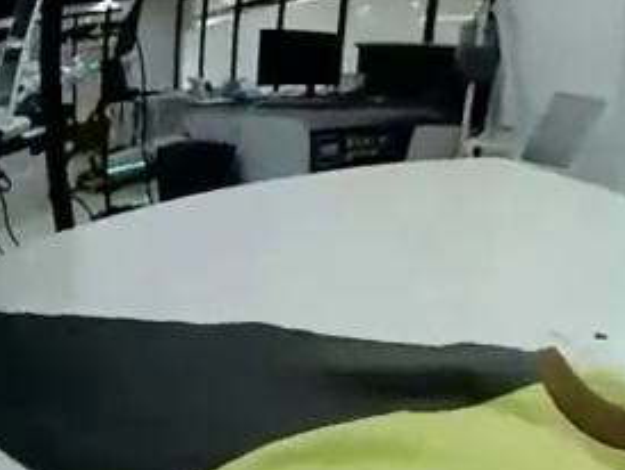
How far would I have to move to get from the spot at pixel (160, 281) to the spot at pixel (443, 106) in a straight line?
A: 239.9 centimetres
B: 745.2 centimetres
C: 422.8 centimetres
D: 1313.4 centimetres
Answer: A
How far would I have to move to get from the spot at pixel (450, 409) to the spot at pixel (596, 277) in a straight line?
A: 25.0 centimetres
B: 44.2 centimetres
C: 78.2 centimetres
D: 14.1 centimetres
Answer: A
How far would I have to move to get from the spot at pixel (461, 110) to the spot at pixel (439, 149) in a straight line?
A: 43.8 centimetres
B: 27.4 centimetres
Answer: B
